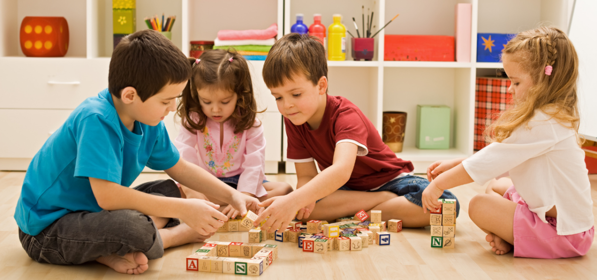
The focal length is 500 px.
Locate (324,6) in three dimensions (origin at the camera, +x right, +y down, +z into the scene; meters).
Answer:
(0.14, -0.72, 2.70)

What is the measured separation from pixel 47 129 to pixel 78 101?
202 mm

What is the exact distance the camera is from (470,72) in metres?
2.45

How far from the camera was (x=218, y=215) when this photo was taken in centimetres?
112

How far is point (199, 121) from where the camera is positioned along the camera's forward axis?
1.67 m

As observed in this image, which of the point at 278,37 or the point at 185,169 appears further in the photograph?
the point at 278,37

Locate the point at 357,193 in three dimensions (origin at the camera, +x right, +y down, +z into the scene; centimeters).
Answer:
(19, 17, 157)

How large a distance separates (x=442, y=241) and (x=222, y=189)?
61 cm

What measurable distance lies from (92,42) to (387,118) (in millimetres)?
1475

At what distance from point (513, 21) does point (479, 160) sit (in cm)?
182

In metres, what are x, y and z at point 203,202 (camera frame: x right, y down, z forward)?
(-0.22, 0.14, 1.12)

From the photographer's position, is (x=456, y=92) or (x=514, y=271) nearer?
(x=514, y=271)

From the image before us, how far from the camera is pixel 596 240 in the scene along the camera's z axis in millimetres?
1385

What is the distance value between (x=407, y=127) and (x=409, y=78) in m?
0.28

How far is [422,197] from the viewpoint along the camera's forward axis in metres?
1.33

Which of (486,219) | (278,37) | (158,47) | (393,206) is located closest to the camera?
(158,47)

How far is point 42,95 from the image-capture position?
228 cm

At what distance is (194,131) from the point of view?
170cm

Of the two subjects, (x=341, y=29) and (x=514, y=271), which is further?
(x=341, y=29)

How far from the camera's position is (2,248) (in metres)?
1.28

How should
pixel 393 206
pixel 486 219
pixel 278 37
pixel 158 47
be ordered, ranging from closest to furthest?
pixel 158 47 → pixel 486 219 → pixel 393 206 → pixel 278 37

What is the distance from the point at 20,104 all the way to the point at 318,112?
1544 millimetres

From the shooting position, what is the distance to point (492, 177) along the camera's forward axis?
1.23m
